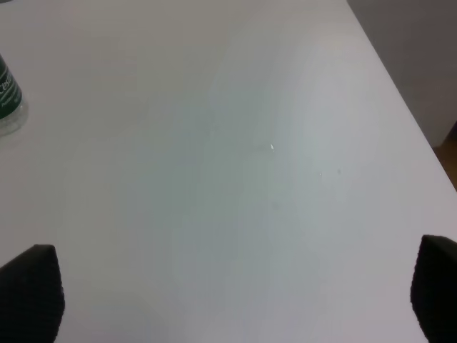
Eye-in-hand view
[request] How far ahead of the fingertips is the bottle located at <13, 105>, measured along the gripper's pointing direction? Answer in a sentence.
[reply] Along the tool axis, the bottle located at <13, 105> sits beyond the tool tip by 13.6 in.
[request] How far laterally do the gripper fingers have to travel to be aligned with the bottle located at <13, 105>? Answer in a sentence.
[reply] The sideways correction needed to align the end effector with the bottle located at <13, 105> is 8.8 in to the left.
